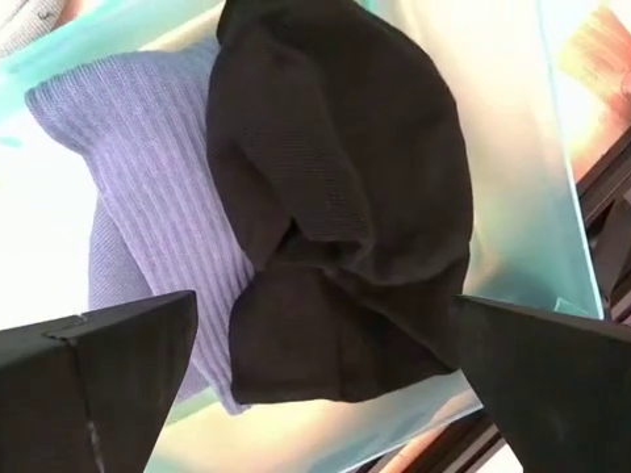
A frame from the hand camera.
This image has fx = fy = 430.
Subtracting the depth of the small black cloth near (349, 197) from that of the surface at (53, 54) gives 1 in.
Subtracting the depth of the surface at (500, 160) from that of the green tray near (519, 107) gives -1 in.
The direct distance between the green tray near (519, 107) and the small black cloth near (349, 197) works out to 3 in.
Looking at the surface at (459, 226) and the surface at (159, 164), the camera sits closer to the surface at (159, 164).
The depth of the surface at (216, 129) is 5 in.
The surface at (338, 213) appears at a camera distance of 5 in.
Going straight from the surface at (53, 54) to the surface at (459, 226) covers 7 in.
